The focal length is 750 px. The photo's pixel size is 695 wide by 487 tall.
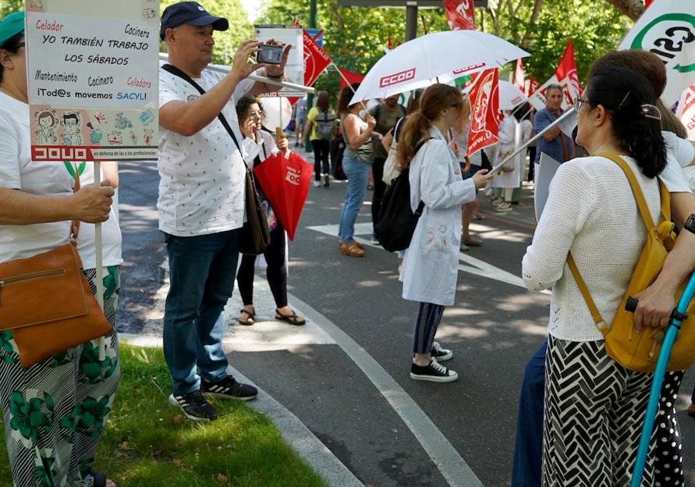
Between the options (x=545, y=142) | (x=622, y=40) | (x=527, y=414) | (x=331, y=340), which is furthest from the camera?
(x=545, y=142)

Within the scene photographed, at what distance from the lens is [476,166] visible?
33.7 ft

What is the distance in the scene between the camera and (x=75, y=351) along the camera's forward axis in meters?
2.74

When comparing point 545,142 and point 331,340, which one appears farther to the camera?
point 545,142

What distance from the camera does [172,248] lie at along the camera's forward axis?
12.4 feet

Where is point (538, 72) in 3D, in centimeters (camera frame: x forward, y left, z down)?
(1745, -440, -395)

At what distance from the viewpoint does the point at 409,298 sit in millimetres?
4545

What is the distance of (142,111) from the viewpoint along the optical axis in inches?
105

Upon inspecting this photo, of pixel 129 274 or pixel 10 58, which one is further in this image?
pixel 129 274

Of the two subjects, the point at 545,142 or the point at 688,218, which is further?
the point at 545,142

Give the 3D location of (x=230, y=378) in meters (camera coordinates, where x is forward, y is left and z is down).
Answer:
(4.23, 0.66, 0.76)

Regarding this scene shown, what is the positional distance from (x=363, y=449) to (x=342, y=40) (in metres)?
17.9

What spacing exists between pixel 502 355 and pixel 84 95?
3.77 m

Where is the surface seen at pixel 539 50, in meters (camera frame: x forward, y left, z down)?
(17.26, -4.37, -4.41)

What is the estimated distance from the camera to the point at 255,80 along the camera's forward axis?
378 cm

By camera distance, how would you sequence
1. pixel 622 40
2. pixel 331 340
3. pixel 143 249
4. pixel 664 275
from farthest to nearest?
1. pixel 143 249
2. pixel 331 340
3. pixel 622 40
4. pixel 664 275

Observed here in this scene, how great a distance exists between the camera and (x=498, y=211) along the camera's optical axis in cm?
1232

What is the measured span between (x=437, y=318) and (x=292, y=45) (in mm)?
1853

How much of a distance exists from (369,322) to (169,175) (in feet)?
9.14

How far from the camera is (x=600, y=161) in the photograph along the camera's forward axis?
2373mm

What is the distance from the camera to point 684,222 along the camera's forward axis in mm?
2453

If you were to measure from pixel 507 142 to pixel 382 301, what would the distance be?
6.60m

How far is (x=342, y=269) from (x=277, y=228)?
2.32 m
